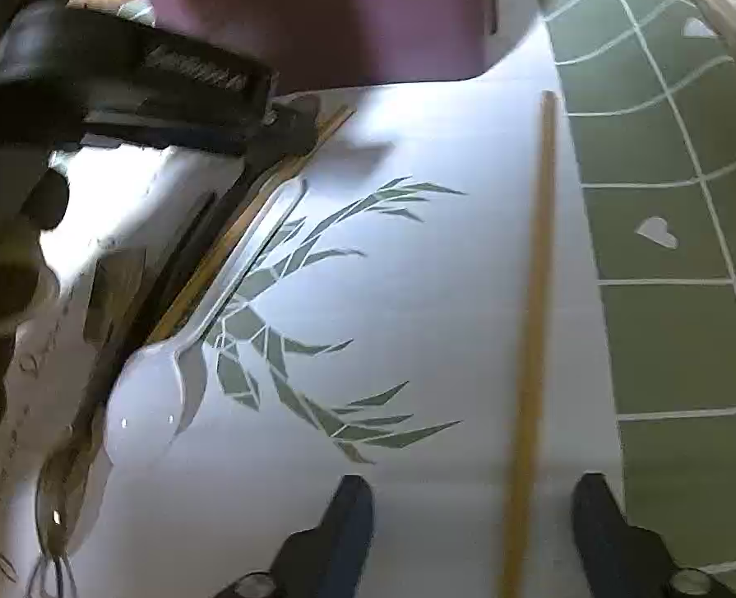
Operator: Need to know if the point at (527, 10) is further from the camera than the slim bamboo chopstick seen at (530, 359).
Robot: Yes
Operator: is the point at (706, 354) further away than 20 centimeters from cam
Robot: No
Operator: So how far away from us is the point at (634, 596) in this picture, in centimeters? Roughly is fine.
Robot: 6
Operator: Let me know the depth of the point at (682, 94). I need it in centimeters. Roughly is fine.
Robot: 17
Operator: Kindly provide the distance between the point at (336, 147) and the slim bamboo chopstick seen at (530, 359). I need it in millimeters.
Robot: 135
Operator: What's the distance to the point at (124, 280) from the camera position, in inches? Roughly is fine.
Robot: 8
